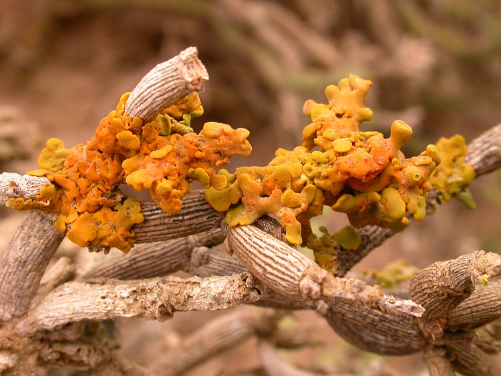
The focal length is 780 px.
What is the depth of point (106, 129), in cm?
10.3
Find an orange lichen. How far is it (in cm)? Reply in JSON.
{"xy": [132, 165], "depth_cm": 10.1}
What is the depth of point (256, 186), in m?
0.103
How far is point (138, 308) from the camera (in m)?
0.108
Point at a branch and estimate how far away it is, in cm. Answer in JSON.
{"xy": [140, 299], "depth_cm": 10.9}
